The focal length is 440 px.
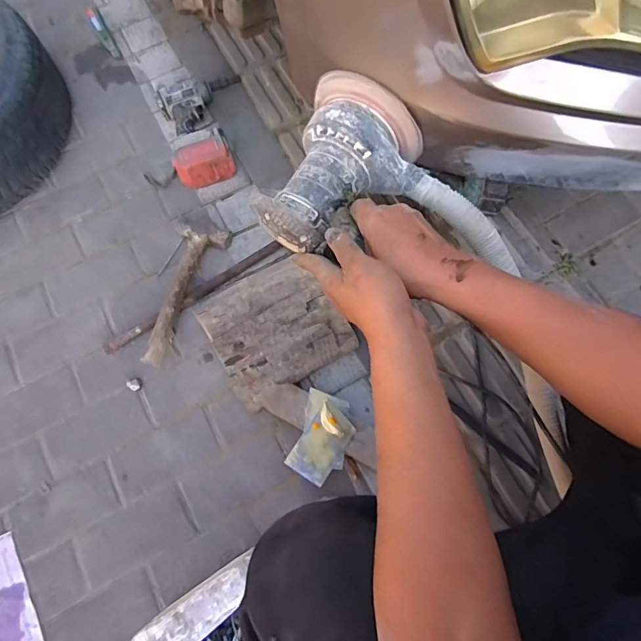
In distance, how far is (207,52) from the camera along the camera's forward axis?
3.669 feet

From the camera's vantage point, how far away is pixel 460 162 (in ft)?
1.75

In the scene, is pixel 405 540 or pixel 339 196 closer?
pixel 405 540

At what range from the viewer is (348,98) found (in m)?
0.50

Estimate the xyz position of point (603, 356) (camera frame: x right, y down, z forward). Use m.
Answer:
(0.224, 0.028, 0.351)

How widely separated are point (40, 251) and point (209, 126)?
463mm

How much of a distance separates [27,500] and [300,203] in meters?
0.75

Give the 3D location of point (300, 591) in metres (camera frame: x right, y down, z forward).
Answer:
(-0.014, 0.193, 0.316)

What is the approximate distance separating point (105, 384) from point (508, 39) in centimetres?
84.1

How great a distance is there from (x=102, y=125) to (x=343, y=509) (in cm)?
107.5

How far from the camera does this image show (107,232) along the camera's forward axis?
0.96 m

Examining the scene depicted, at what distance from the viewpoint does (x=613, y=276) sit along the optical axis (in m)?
0.90

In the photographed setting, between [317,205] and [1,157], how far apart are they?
2.527 feet

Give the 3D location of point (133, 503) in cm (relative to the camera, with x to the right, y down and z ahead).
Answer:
(-33.3, 32.6, 79.1)

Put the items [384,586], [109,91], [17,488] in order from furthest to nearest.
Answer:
[109,91] → [17,488] → [384,586]

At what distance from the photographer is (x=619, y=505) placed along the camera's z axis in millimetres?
435

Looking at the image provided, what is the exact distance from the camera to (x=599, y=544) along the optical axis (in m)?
0.42

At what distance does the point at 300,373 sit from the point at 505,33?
585 mm

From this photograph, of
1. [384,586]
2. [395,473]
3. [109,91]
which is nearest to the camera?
[384,586]

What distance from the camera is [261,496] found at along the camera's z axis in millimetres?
800

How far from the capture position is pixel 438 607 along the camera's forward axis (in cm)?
28.0

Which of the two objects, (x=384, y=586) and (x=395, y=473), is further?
(x=395, y=473)
